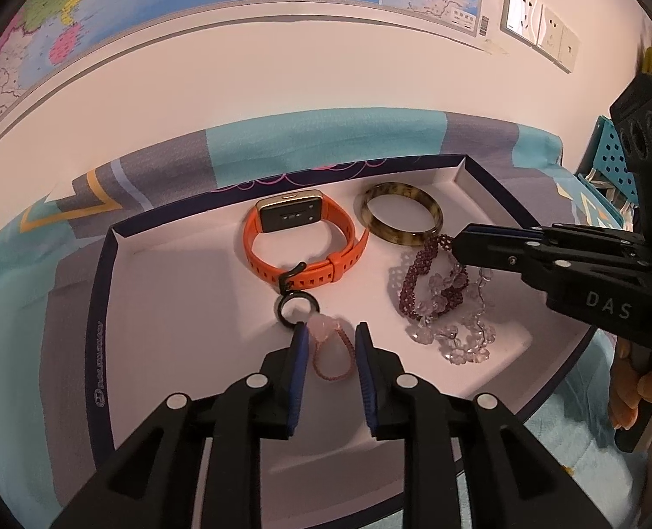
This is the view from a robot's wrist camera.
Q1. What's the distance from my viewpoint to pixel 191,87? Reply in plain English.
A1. The depth of pixel 191,87 is 6.3 inches.

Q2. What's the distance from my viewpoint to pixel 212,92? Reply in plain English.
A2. The depth of pixel 212,92 is 6.8 inches.

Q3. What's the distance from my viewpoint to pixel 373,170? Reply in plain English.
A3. The depth of pixel 373,170 is 7.4 inches.

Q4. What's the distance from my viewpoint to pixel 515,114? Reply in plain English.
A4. The depth of pixel 515,114 is 11.2 inches.

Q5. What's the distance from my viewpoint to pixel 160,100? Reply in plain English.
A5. The depth of pixel 160,100 is 6.1 inches.

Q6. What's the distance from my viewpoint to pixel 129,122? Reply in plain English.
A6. The depth of pixel 129,122 is 6.1 inches.

